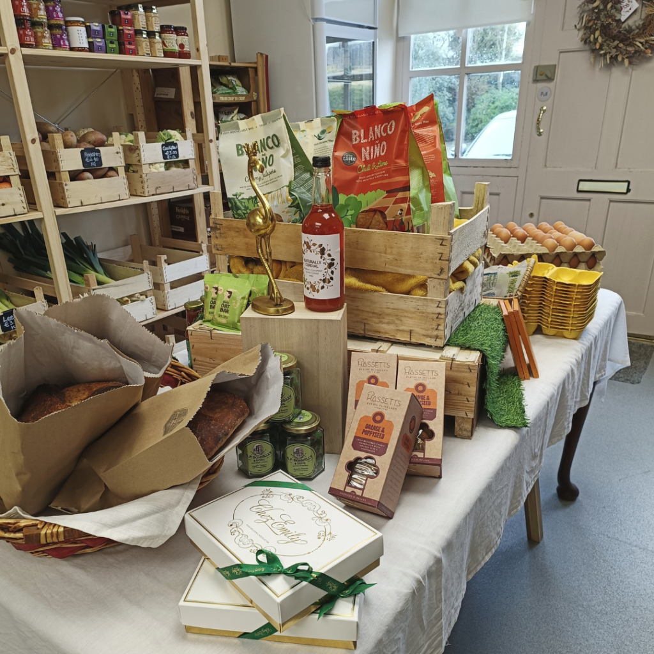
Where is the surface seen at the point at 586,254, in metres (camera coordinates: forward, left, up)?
(1.62, -0.80, 0.22)

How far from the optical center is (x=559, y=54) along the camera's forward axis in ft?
10.5

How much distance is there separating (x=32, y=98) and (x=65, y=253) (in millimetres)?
708

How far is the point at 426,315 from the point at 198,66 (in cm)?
189

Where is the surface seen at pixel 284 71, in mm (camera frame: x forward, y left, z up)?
(3080, 249, 1498)

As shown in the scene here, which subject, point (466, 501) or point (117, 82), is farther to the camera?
point (117, 82)

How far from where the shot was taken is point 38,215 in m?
1.84

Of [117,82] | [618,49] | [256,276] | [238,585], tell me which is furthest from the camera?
[618,49]

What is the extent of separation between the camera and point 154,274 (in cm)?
231

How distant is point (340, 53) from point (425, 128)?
241cm

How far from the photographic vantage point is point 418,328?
110 cm

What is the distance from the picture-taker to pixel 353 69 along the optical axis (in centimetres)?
341

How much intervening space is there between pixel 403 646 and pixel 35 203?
1892mm

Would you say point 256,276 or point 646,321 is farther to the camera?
point 646,321

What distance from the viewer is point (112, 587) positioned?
2.32 feet

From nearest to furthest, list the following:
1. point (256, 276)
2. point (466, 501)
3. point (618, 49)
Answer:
point (466, 501), point (256, 276), point (618, 49)

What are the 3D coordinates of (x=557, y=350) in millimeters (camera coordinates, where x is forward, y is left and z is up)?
(1405, -615, -62)

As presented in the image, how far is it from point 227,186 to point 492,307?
696 mm

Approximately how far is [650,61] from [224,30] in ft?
8.05

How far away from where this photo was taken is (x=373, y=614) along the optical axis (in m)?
0.67

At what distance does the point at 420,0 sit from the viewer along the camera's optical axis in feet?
11.6

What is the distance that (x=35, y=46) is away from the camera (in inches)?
70.2

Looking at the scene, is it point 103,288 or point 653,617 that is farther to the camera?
point 103,288
